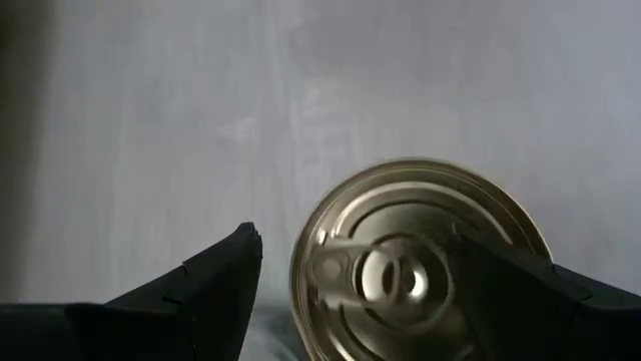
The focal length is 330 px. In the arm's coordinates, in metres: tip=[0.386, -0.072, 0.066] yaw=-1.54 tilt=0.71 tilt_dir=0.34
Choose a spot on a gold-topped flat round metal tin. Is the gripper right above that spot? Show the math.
Gold-topped flat round metal tin: pixel (421, 263)
Where the gripper would land: (356, 243)
Offset right in the picture ≈ 0.022 m
Offset up in the picture ≈ -0.008 m
Picture right, in the arm's axes = (cos(yaw), sin(yaw)) = (cos(-1.54), sin(-1.54)) = (0.031, -1.000)
Picture up, in the arm's axes = (-sin(yaw), cos(yaw)) = (1.000, 0.031)
Move = offset right × picture right + offset up × picture up = 0.022 × (0.031, -1.000) + (-0.008) × (1.000, 0.031) = (-0.007, -0.022) m
Goal = tip + move = (0.386, -0.072) + (-0.007, -0.022) = (0.379, -0.094) m
Distance to move = √((-0.007)² + (-0.022)²) = 0.023 m
Lined up (within 0.02 m)? 0.023 ≥ 0.02, so no
